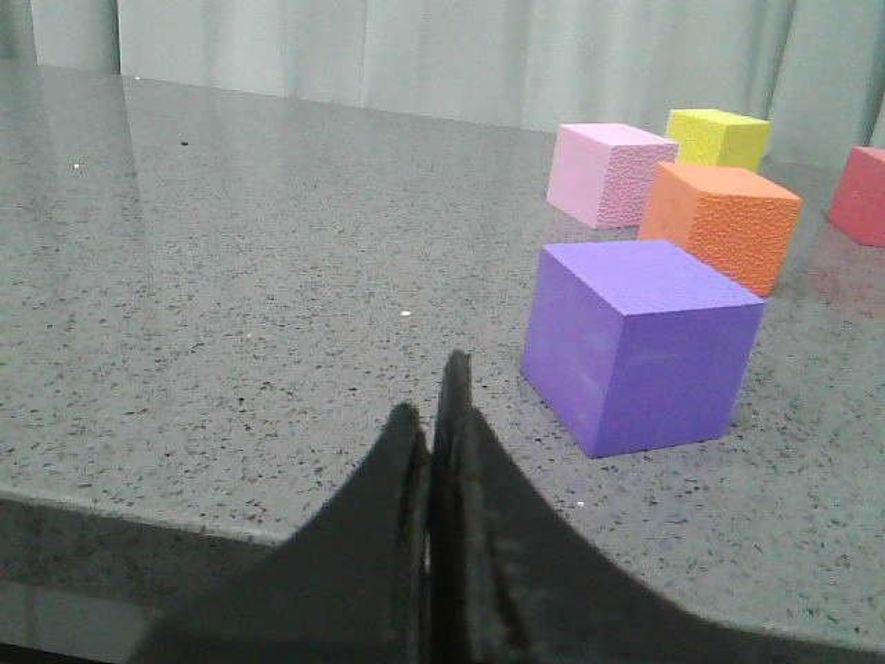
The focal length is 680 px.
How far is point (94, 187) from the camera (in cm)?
45.1
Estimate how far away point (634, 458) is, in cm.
24.9
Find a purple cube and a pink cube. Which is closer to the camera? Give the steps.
Purple cube: pixel (640, 339), depth ~ 22.8 cm
Pink cube: pixel (859, 201), depth ~ 51.3 cm
Depths: 22.8 < 51.3
Closer to the camera: purple cube
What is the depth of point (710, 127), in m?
0.575
